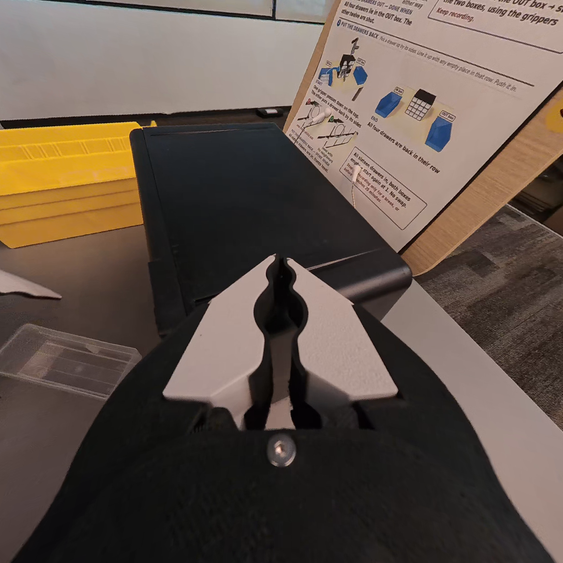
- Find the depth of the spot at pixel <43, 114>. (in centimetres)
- 207.8 cm
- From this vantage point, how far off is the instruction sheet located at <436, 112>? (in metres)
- 0.229 m
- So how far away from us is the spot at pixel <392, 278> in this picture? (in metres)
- 0.166 m
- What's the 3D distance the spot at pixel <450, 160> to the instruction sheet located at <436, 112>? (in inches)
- 1.9 in
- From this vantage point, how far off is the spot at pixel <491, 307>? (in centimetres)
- 135.4 cm
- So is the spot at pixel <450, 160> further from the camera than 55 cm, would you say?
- nope
